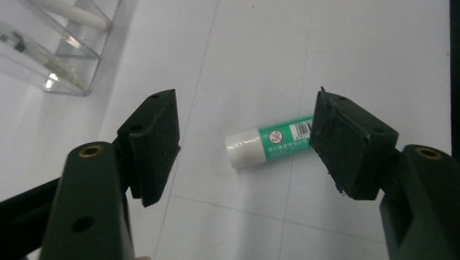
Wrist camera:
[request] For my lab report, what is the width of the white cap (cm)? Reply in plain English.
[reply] From the image, the width of the white cap is estimated at 2.5 centimeters.
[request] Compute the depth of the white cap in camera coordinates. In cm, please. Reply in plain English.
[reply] In camera coordinates, the white cap has a depth of 16.8 centimeters.
